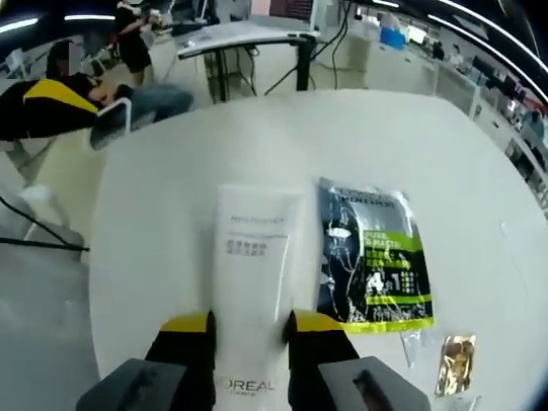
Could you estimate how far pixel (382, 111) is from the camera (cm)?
about 38.8 cm

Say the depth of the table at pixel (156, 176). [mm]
about 241 mm

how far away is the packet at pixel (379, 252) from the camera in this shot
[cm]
about 18.3 cm

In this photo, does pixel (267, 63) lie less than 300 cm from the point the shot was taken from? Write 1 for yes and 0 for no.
1

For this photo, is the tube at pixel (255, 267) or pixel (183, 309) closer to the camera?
the tube at pixel (255, 267)

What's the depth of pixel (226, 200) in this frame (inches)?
about 5.0 in

